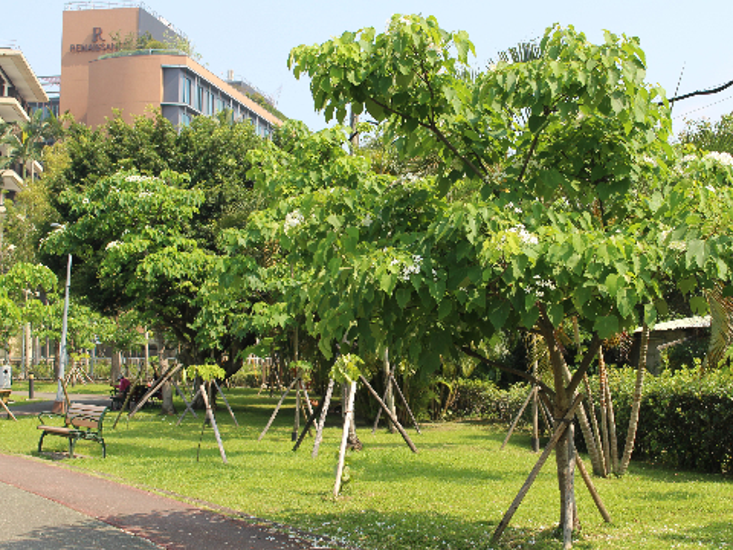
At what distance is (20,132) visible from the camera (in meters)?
73.4

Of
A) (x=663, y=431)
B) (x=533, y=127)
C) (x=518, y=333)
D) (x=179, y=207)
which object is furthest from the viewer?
(x=179, y=207)

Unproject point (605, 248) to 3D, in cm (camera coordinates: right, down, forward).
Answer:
(167, -19, 553)

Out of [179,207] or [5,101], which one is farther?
[5,101]

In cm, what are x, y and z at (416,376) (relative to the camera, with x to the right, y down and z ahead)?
(138, 282, 2219)

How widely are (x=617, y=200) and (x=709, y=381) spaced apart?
20.3 feet

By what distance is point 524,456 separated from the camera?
14930mm

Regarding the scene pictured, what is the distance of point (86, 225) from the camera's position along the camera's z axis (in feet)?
68.1

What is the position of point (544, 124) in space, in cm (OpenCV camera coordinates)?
(152, -129, 677)

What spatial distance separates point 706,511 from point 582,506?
139 cm

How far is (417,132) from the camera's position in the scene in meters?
7.54

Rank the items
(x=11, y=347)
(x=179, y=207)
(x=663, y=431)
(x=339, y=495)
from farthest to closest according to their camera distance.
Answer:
1. (x=11, y=347)
2. (x=179, y=207)
3. (x=663, y=431)
4. (x=339, y=495)

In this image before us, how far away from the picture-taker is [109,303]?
93.2 ft

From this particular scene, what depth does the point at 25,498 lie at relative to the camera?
9.84 m

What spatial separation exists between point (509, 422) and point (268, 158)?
455 inches

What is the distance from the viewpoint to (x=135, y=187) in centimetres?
2056

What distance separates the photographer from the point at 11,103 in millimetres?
72278

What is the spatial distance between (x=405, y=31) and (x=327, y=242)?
1868 millimetres

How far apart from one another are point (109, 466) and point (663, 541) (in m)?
9.06

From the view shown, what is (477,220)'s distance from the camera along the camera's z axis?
6.01 metres

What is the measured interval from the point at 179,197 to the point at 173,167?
29.4ft

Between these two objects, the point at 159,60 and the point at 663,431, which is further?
the point at 159,60

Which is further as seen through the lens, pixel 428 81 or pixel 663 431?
pixel 663 431
